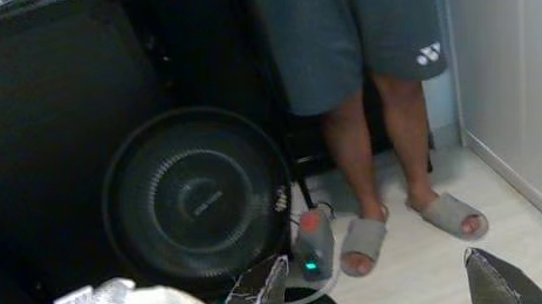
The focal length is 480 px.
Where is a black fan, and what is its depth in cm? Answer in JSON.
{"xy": [198, 192], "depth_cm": 85.3}
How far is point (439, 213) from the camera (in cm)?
128.1
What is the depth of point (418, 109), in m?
1.18
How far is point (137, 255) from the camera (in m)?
0.80
